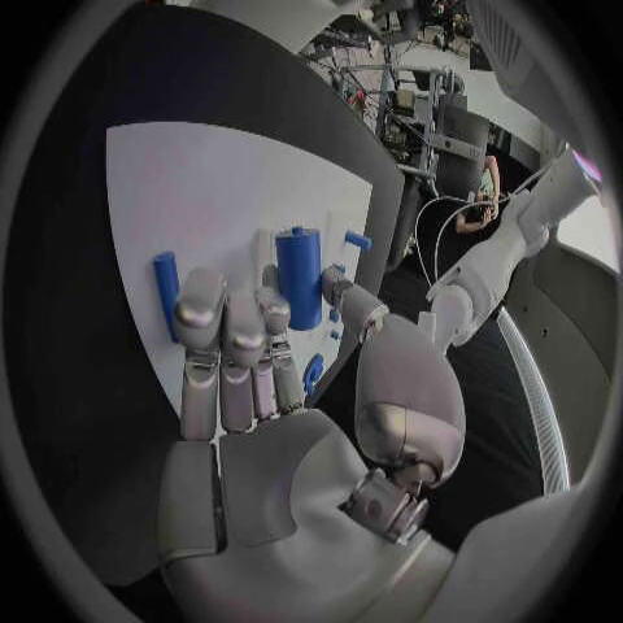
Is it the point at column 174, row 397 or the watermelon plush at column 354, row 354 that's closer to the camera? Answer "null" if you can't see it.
null

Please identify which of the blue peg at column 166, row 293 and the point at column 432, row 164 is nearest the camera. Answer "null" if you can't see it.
The blue peg at column 166, row 293, I think.

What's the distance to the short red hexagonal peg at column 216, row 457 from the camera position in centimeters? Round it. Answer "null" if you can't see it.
null

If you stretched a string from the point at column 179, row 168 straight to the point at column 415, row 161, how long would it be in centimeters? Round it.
Just about 155cm.

